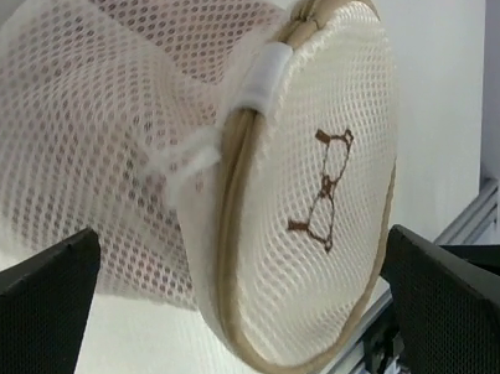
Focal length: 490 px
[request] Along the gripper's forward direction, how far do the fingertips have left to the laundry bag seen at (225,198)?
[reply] approximately 1.4cm
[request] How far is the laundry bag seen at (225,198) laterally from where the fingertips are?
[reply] left by 0.4cm
